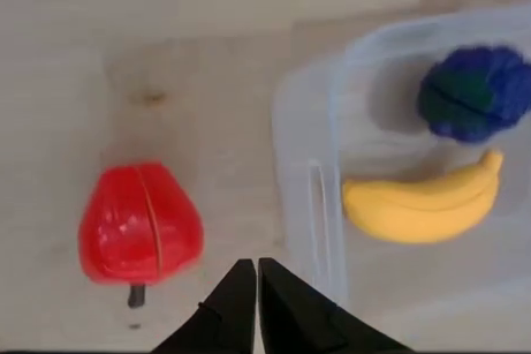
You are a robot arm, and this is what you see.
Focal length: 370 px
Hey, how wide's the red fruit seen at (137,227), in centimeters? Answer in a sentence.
The real width of the red fruit seen at (137,227) is roughly 5.3 centimeters.

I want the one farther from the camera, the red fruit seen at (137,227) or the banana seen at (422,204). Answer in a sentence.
In terms of distance to the camera, between the red fruit seen at (137,227) and the banana seen at (422,204) the larger belongs to the banana.

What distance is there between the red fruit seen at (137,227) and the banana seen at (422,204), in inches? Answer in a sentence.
A straight line from the red fruit seen at (137,227) to the banana seen at (422,204) would be 5.8 inches long.

